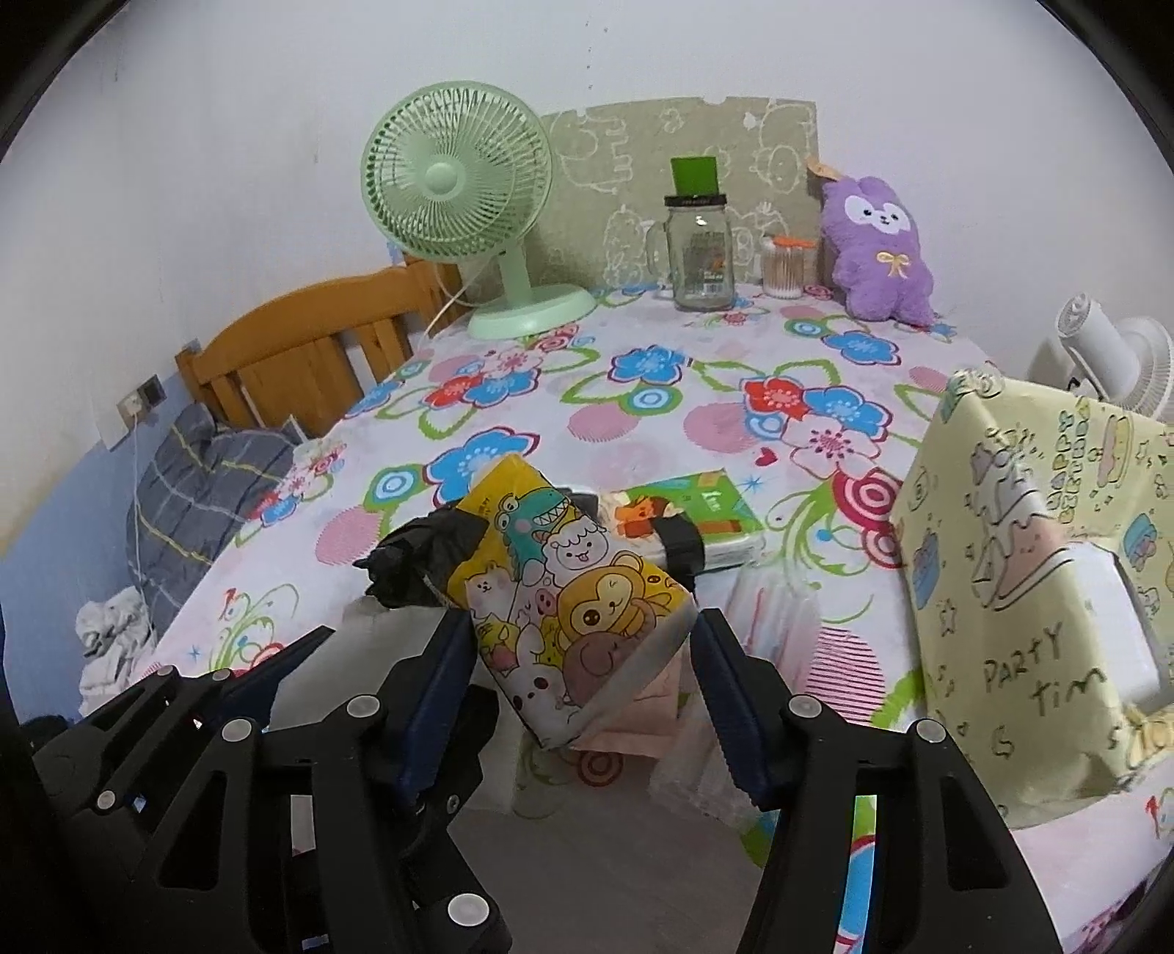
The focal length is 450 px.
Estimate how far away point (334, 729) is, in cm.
6.6
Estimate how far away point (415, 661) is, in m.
0.091
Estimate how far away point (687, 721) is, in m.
0.149
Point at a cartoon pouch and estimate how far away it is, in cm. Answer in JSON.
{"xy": [577, 621], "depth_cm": 10.2}
